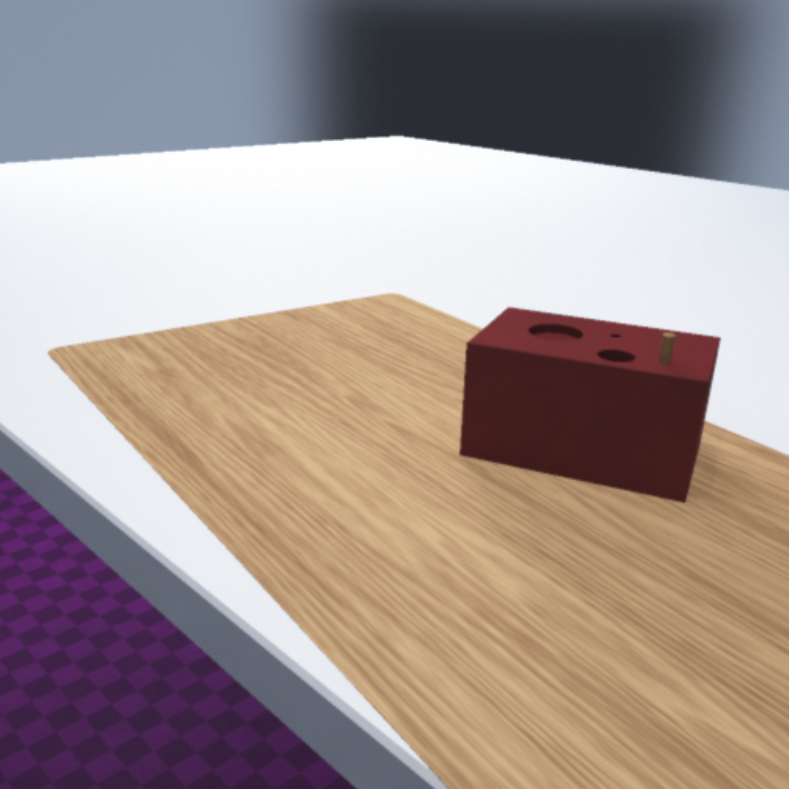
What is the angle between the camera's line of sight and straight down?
68 deg

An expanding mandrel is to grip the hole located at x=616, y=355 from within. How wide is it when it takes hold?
1.6cm

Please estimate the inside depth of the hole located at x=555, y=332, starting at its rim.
0.4cm

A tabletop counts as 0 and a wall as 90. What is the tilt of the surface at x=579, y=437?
90 deg

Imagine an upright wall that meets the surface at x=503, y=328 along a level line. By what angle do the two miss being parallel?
90 deg

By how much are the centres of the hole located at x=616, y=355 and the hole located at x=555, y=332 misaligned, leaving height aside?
3.7cm

